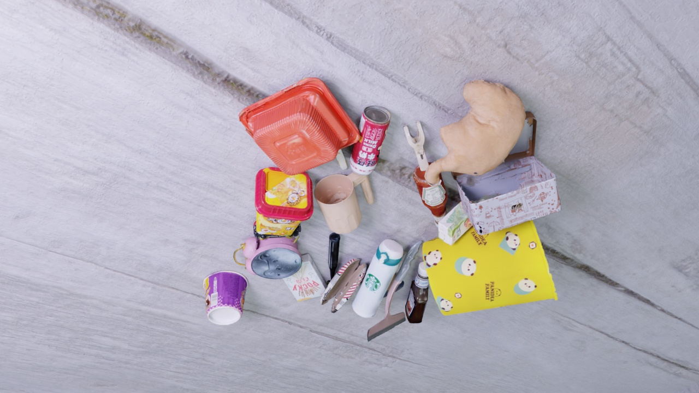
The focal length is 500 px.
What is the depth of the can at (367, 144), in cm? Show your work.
Opposite edges: (379, 106), (358, 174)
Real size ≈ 13.8 cm
Size in pixels = √((379 - 358)² + (174 - 106)²) = 71 px
Depth = focal length · real size / size in pixels = 500 · 13.8 / 71 = 97.2 cm
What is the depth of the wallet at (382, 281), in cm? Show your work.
Opposite edges: (361, 284), (403, 284)
Real size ≈ 11.2 cm
Size in pixels = 403 - 361 = 42 px
Depth = focal length · real size / size in pixels = 500 · 11.2 / 42 = 133.3 cm
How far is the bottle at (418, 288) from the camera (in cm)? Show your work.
Opposite edges: (424, 263), (409, 322)
Real size ≈ 16.3 cm
Size in pixels = √((424 - 409)² + (322 - 263)²) = 61 px
Depth = focal length · real size / size in pixels = 500 · 16.3 / 61 = 133.6 cm
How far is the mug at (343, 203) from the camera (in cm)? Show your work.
Opposite edges: (343, 174), (343, 234)
Real size ≈ 12.6 cm
Size in pixels = 234 - 174 = 60 px
Depth = focal length · real size / size in pixels = 500 · 12.6 / 60 = 105.0 cm
